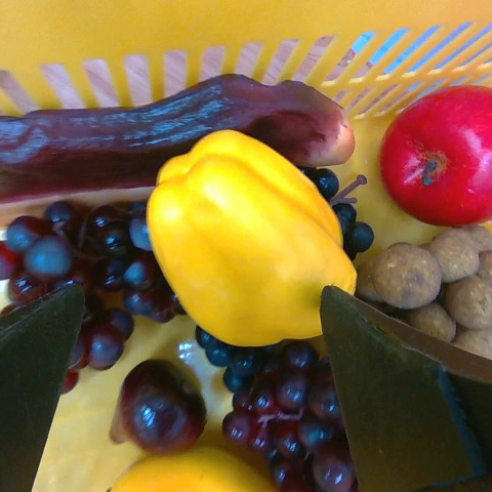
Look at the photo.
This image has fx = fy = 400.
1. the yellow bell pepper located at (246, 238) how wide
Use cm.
roughly 7.4 centimeters
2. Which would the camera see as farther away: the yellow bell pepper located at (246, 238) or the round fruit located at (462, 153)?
the round fruit
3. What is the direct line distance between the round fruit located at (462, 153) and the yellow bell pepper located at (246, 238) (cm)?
roughly 13.7 centimeters
